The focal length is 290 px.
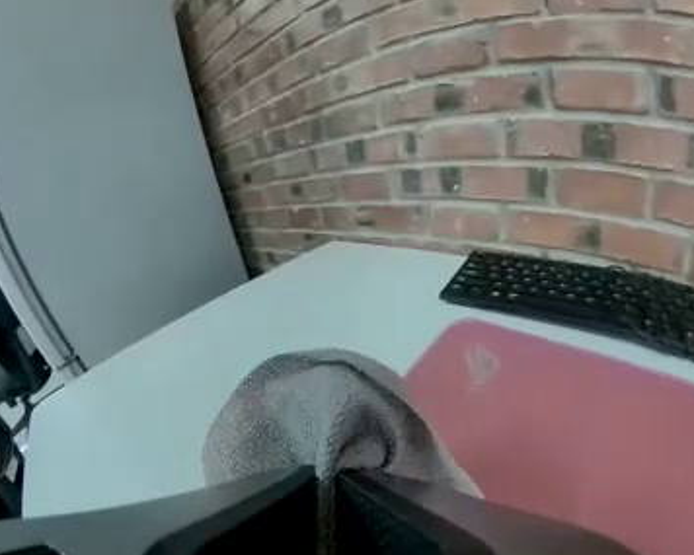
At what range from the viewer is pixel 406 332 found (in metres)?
0.28

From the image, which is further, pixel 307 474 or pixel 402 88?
pixel 402 88

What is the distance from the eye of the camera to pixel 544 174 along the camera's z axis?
330mm

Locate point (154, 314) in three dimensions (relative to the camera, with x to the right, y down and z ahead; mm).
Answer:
(-462, 79, 624)

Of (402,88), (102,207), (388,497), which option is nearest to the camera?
(388,497)

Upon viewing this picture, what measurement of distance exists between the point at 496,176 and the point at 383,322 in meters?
0.26

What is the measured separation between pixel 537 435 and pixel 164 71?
35.13 inches

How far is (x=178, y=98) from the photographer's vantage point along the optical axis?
0.59 metres

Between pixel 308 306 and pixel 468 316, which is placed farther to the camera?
pixel 308 306

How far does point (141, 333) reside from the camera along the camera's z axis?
0.60m

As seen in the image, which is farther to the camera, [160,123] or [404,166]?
[160,123]

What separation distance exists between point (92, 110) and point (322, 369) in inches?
28.75

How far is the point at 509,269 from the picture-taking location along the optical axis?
32.8 cm

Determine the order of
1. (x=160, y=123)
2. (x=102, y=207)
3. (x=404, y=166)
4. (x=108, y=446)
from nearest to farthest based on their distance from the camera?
(x=108, y=446) → (x=404, y=166) → (x=102, y=207) → (x=160, y=123)

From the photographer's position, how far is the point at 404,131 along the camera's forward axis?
43.1 cm

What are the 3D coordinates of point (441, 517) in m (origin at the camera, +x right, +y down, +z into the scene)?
(0.026, 0.061, 0.060)

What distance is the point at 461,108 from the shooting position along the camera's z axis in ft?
1.20

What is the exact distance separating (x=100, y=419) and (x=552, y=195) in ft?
1.92

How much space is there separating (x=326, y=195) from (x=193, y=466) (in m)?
0.52

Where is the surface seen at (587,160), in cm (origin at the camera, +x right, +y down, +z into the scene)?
(28.2, -14.6, 29.0)

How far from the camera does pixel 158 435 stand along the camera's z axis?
0.20m

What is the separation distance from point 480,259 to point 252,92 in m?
0.59

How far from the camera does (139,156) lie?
0.55 metres
